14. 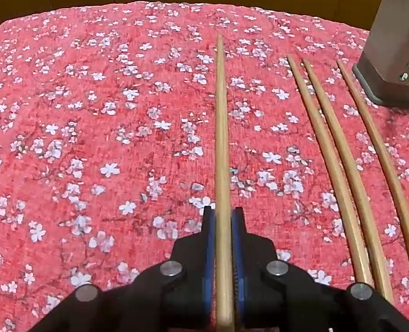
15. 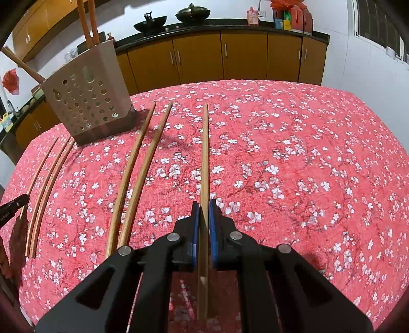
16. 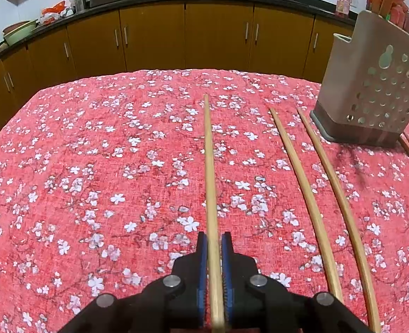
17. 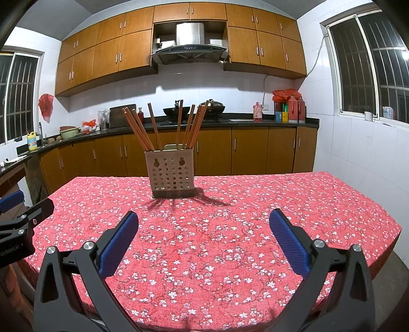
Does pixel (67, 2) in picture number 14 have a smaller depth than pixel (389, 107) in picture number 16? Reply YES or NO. NO
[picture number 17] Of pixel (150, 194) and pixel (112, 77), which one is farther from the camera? Pixel (112, 77)
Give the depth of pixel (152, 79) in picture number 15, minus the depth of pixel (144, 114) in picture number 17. -80.5 centimeters
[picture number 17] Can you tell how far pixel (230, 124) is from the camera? 151.3 centimeters
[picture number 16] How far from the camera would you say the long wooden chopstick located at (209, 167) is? 15.6 centimeters
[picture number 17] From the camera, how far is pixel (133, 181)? 55.3 centimeters
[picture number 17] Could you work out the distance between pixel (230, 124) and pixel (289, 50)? 141.5 centimeters
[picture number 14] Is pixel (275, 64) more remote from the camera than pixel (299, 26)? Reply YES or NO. NO
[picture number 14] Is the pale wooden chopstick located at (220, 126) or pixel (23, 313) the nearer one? Pixel (23, 313)
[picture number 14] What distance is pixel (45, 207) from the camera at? 13.0 centimeters
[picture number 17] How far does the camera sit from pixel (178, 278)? 19.9 centimeters
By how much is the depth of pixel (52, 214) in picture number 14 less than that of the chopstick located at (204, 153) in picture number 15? 3.9 centimeters
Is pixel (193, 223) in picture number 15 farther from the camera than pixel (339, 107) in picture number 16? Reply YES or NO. NO
